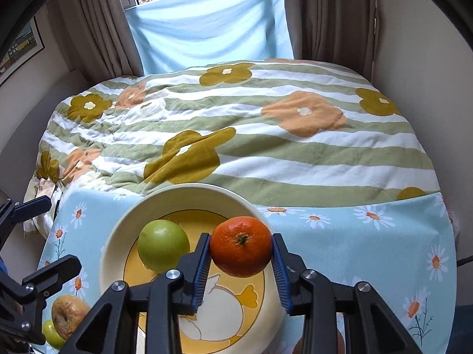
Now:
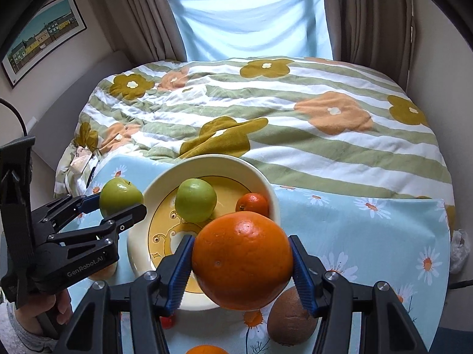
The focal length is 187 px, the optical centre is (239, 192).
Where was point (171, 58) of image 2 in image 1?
[128, 74]
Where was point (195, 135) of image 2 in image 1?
[158, 155]
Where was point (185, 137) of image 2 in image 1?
[148, 158]
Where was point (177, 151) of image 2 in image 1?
[141, 175]
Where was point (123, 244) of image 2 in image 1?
hidden
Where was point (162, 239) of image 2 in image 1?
hidden
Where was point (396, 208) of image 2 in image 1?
[397, 211]
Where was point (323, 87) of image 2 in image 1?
[289, 87]
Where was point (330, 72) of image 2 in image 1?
[294, 71]
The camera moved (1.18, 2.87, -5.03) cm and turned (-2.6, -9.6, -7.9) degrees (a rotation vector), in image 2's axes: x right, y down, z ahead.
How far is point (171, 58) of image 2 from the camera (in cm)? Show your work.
In image 1: (128, 74)
Lens distortion: too large to triangulate
Depth by eye ≈ 118.0 cm
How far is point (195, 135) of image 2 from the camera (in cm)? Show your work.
In image 1: (158, 155)
Lens distortion: too large to triangulate
Depth by eye ≈ 65.6 cm
